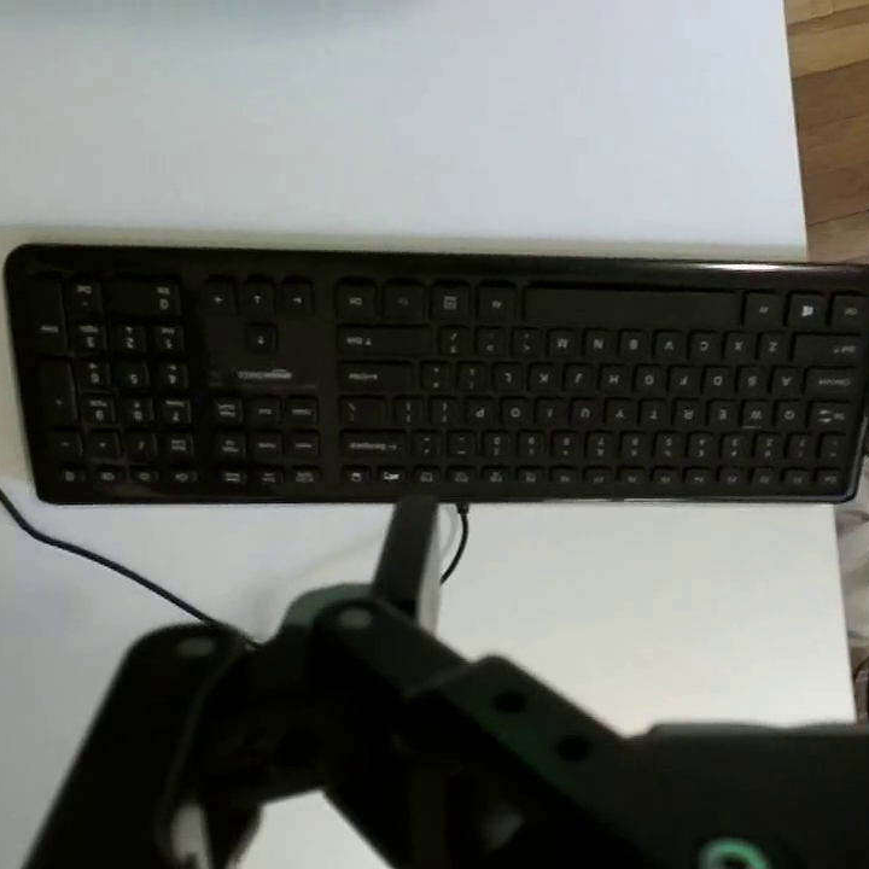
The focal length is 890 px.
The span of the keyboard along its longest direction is 17.6 inches.
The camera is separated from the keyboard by 18.0 inches.
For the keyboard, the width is 5.2 inches.
